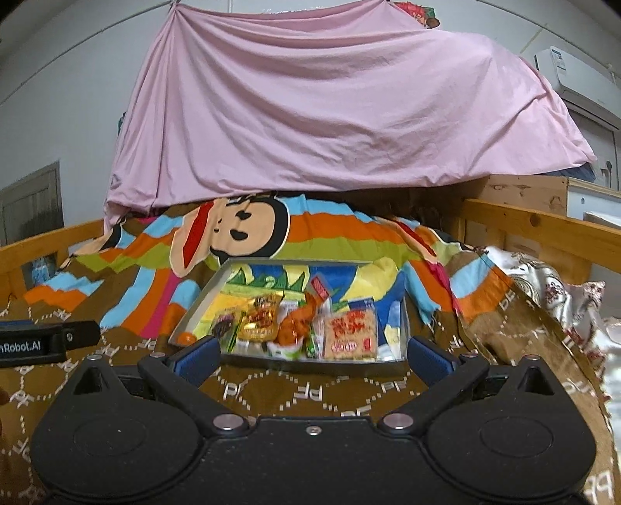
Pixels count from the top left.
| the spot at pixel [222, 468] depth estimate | 1.6 in |
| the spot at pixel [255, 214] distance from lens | 27.8 in |
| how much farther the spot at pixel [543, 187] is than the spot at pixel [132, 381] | 13.2 in |
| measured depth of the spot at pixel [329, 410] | 11.2 in |
